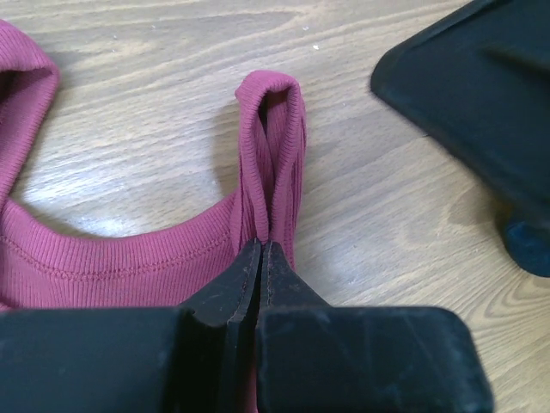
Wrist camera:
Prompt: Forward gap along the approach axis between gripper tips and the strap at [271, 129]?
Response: Around 1.8 in

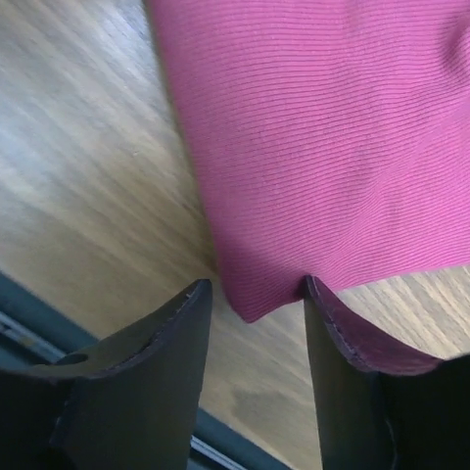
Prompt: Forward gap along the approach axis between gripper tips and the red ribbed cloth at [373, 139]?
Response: Around 1.2 in

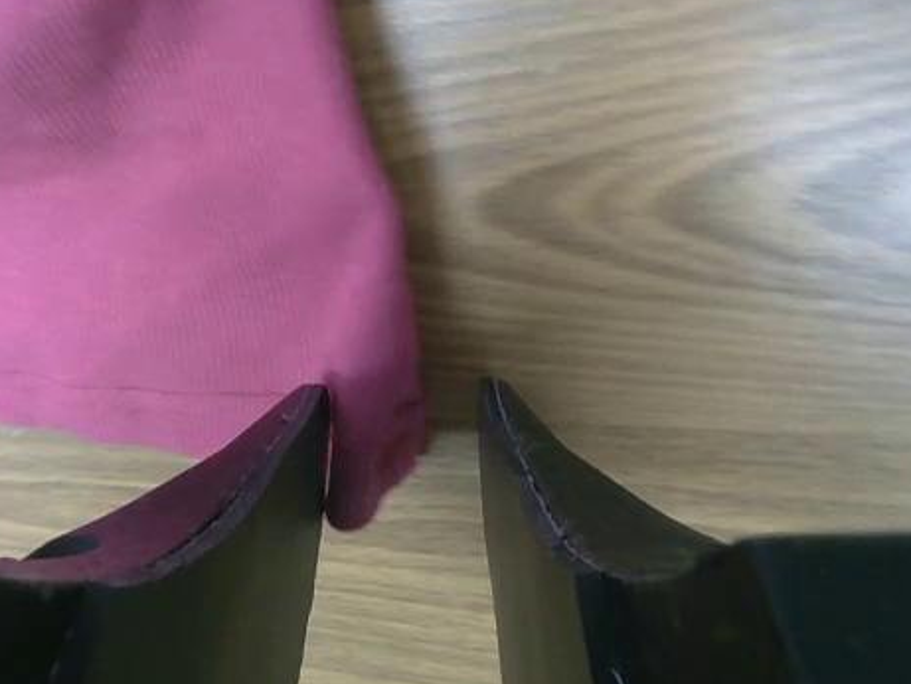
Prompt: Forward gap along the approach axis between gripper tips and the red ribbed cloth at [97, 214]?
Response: Around 1.2 in

